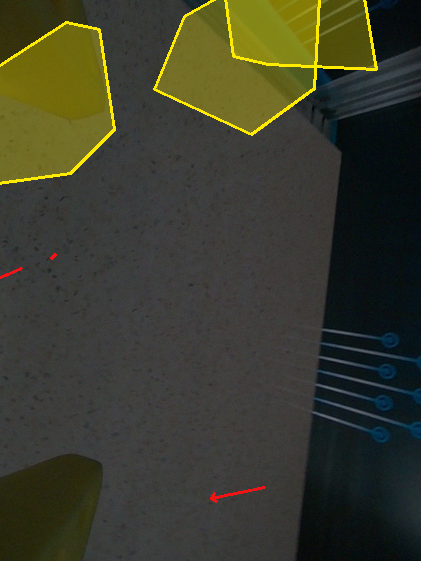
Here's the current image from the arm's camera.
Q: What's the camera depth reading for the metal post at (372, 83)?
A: 17.0 in
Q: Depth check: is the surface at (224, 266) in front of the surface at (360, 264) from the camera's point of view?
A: yes
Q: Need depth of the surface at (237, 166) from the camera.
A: 12.8 in
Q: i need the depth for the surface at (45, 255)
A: 8.1 in
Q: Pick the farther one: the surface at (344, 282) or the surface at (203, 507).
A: the surface at (344, 282)
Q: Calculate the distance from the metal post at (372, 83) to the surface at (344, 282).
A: 10.1 in
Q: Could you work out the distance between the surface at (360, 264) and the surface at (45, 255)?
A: 14.8 in
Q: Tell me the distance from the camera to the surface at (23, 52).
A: 2.7 in
